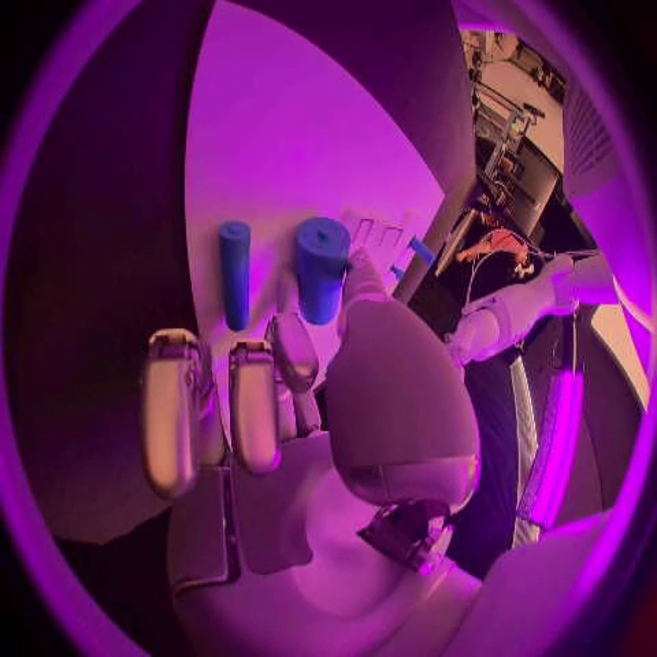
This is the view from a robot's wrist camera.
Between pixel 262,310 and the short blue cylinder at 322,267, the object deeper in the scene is pixel 262,310.
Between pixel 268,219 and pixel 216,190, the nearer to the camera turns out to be pixel 216,190.
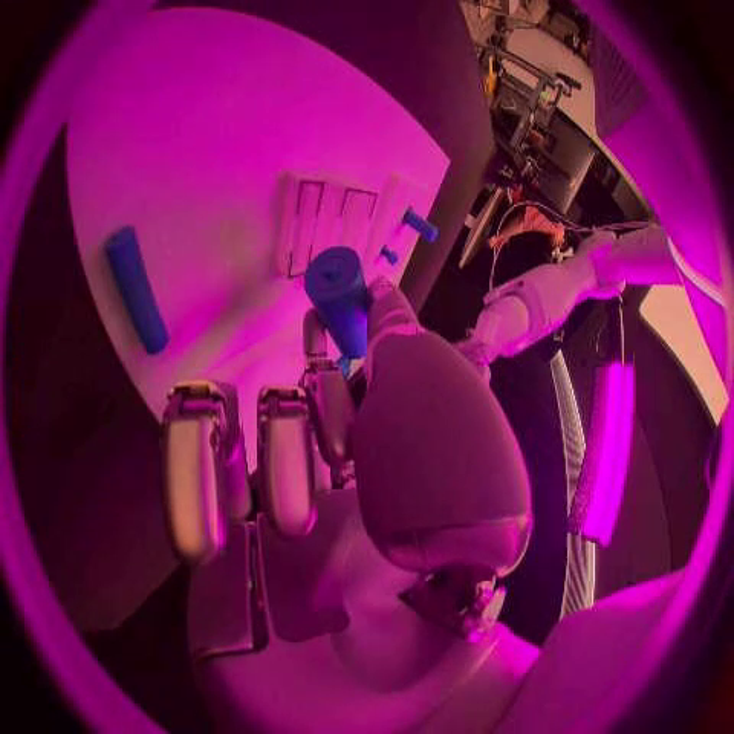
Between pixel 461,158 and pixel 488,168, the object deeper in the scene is pixel 488,168.
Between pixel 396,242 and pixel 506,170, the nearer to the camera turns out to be pixel 396,242.
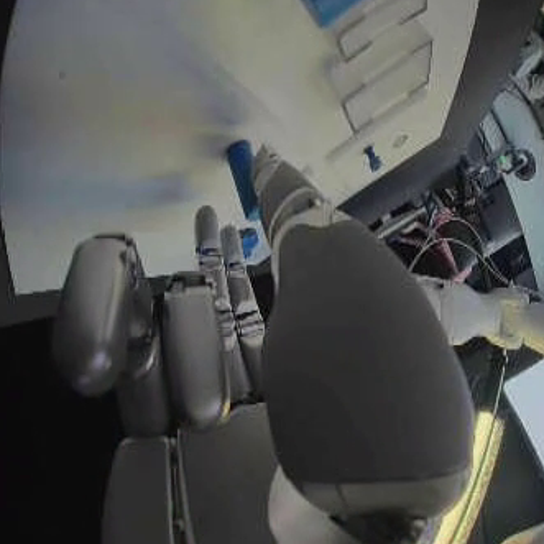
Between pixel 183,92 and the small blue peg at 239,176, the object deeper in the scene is the small blue peg at 239,176.
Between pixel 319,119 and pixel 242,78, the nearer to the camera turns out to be pixel 242,78.
